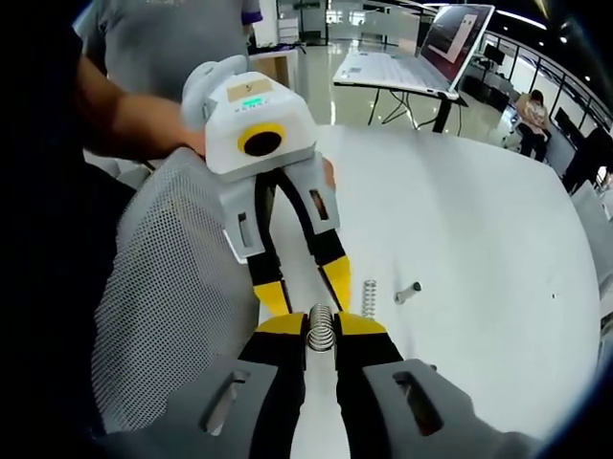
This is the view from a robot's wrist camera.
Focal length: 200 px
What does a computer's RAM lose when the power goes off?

It loses the data stored in it, since ordinary RAM is volatile.

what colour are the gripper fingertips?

yellow

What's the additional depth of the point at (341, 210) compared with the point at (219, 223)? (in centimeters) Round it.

Approximately 8 centimeters.

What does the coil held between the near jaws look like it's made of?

It looks like it's made of metal wire.

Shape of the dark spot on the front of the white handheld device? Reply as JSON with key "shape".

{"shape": "oval"}

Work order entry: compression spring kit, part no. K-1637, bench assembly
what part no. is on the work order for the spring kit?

The part number is K-1637.

